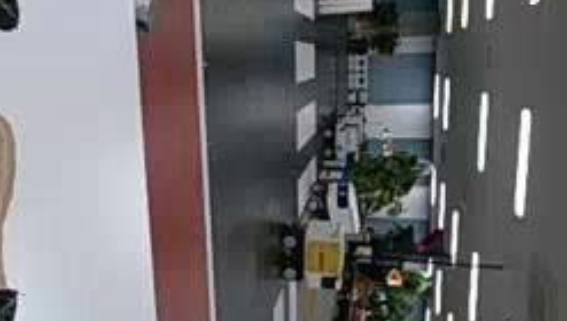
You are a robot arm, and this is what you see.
the spot at pixel (517, 79) camera distance (feet): 21
the spot at pixel (510, 303) camera range (feet): 21
the spot at pixel (324, 104) depth estimate (feet): 31
